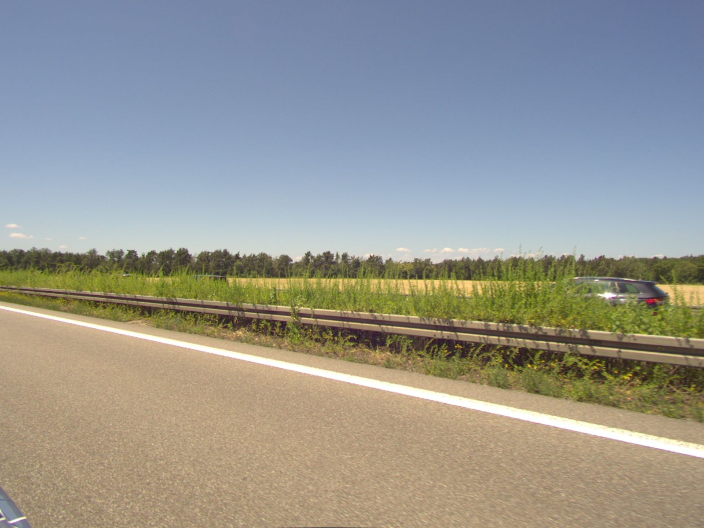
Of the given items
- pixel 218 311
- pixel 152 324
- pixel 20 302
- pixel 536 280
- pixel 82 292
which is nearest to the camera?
pixel 536 280

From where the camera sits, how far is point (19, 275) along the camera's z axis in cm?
2263

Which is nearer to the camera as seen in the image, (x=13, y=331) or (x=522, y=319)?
(x=522, y=319)

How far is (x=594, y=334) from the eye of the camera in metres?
5.41

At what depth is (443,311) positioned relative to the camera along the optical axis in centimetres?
679

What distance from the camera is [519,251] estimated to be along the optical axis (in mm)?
6800

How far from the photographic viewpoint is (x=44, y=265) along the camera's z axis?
1981 cm

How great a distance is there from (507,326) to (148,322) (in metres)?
9.83

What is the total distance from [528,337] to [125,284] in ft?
41.7

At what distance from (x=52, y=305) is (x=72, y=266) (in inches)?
80.2

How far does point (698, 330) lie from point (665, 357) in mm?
420

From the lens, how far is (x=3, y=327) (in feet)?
36.5

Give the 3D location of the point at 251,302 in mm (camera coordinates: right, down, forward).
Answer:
(-2161, 794, 9275)

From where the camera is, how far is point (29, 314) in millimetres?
14520

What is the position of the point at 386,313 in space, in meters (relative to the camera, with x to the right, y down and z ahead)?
(0.59, 0.82, 7.51)

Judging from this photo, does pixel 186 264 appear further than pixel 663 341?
Yes

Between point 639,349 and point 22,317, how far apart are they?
15897mm

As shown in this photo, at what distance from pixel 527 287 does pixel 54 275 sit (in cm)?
2142

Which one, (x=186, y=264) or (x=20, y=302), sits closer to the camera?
(x=186, y=264)

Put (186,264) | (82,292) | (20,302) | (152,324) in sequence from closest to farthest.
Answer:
(152,324) → (186,264) → (82,292) → (20,302)

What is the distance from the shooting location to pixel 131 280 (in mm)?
14864

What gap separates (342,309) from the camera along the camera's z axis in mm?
8129

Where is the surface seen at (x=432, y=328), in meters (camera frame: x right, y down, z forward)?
(1.23, 0.96, 6.78)
